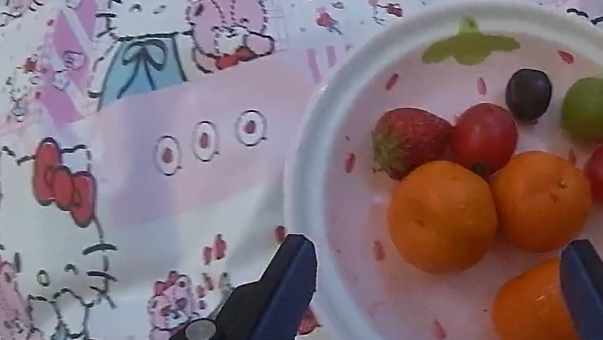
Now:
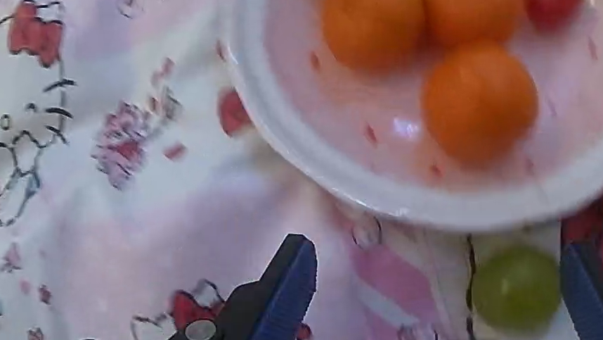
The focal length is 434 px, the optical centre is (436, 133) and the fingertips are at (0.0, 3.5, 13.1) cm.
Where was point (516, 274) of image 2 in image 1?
out of view
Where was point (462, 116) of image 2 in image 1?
[528, 327]
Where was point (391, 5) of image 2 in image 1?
[464, 216]
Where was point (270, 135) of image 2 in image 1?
out of view
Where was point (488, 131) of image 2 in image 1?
[551, 338]
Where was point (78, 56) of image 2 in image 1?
[116, 218]
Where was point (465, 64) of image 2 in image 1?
[535, 284]
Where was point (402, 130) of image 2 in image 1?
[467, 324]
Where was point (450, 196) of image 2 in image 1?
out of view
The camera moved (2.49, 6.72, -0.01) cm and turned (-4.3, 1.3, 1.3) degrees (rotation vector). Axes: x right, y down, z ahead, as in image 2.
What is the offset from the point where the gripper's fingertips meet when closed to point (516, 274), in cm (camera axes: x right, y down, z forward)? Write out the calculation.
Same point in image 1: out of view, so can't triangulate
Depth by eye ≈ 13.9 cm
Right of the camera ≈ 2.7 cm
Down from the camera ≈ 4.7 cm
From the fingertips = (right, down, depth) - fingertips = (2.7, 4.7, 13.9) - (0.0, 3.5, 13.1) = (2.7, 1.2, 0.8) cm
Between the fingers? maybe
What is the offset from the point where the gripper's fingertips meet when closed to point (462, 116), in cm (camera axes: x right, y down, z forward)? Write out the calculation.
Same point in image 1: (528, 327)
Lens distortion: too large to triangulate
Depth by eye ≈ 14.7 cm
Right of the camera = (x - centre x) × depth / focal length = (462 - 436) × 14.7 / 434 = 0.9 cm
Down from the camera = (y - centre y) × depth / focal length = (116 - 133) × 14.7 / 434 = -0.6 cm
From the fingertips = (right, down, depth) - fingertips = (0.9, -0.6, 14.7) - (0.0, 3.5, 13.1) = (0.9, -4.1, 1.6) cm
Between the fingers? no
